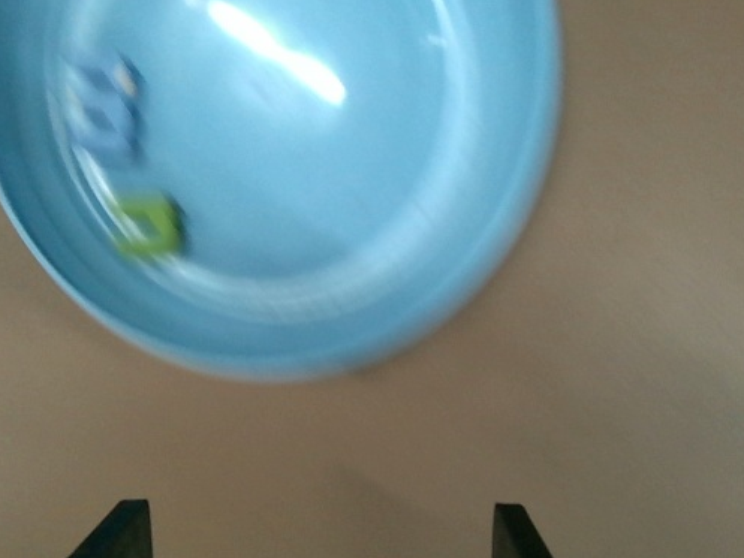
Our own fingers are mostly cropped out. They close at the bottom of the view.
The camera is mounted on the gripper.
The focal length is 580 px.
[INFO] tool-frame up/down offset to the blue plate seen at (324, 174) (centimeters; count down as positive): -11.0
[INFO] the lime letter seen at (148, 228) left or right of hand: left
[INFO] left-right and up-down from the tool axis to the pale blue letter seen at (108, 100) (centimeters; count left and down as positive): (8.1, -13.6)
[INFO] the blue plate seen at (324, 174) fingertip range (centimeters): 12.5
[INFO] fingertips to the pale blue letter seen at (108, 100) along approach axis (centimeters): 5.9
